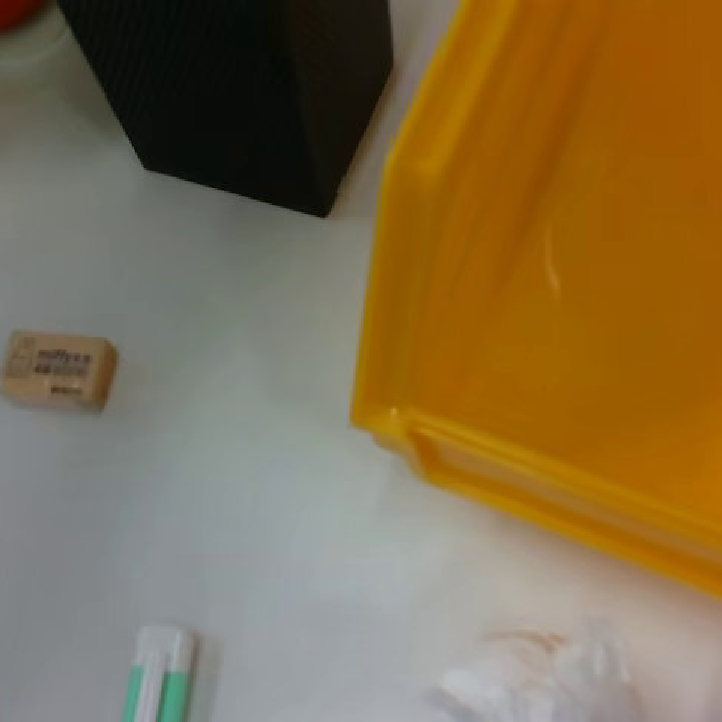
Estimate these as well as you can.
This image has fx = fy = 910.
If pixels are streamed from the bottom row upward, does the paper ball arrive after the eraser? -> no
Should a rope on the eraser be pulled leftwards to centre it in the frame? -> no
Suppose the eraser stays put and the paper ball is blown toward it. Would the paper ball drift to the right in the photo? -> no
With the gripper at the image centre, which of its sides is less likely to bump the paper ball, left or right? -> left
